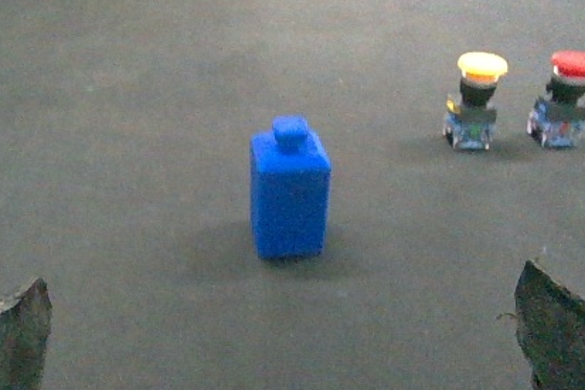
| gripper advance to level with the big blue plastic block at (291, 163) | 23.4 centimeters. |
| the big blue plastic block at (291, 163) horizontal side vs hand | Right. |
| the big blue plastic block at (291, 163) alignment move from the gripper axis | 3.0 centimeters right, 10.7 centimeters down. |
